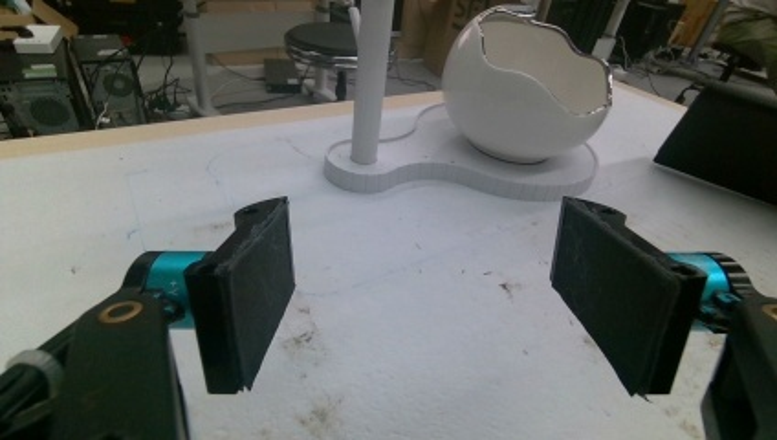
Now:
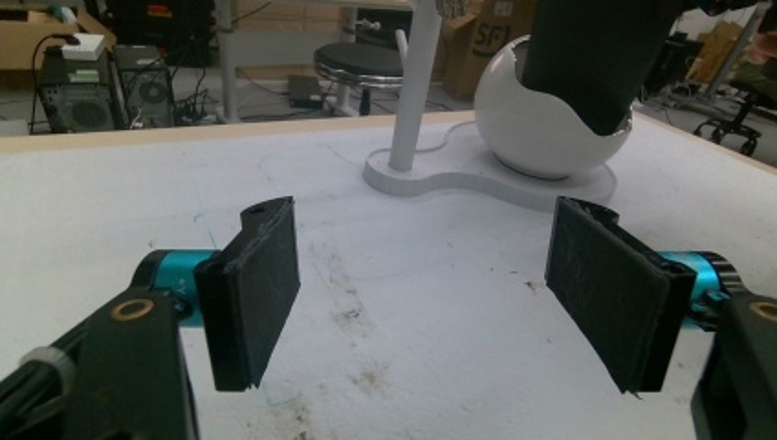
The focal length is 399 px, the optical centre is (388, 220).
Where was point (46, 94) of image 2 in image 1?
[2, 92]
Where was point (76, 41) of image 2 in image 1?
[28, 33]
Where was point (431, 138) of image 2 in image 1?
[400, 124]
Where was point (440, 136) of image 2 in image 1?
[410, 121]
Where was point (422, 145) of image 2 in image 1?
[388, 134]
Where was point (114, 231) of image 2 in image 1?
[30, 258]
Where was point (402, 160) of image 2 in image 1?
[364, 152]
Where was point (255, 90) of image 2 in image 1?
[230, 77]
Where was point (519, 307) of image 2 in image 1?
[493, 314]
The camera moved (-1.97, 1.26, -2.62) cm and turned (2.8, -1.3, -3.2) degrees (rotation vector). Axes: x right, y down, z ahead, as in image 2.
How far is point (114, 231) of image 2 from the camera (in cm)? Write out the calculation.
In image 1: (30, 258)
Lens distortion: small
Without the rotation = (30, 258) rotated by (-2.8, 1.3, 3.2) degrees = (42, 257)
Parallax in x = 42 - 114 = -72 px
Pixels from centre = 42 - 388 = -346 px
Depth = (focal length · move right - pixels from centre · move ahead) / parallax = (399 · (-1.97) - (-346) · (-2.62)) / (-72) = (-786.03 - 906.52) / (-72) = -1692.55 / (-72) = 23.5 cm
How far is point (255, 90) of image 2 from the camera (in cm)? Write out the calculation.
In image 1: (230, 77)
Lens distortion: small
Without the rotation = (230, 77) rotated by (-2.8, 1.3, 3.2) degrees = (250, 92)
Parallax in x = 250 - 255 = -5 px, too small to triangulate
Depth by eye ≈ 221.7 cm
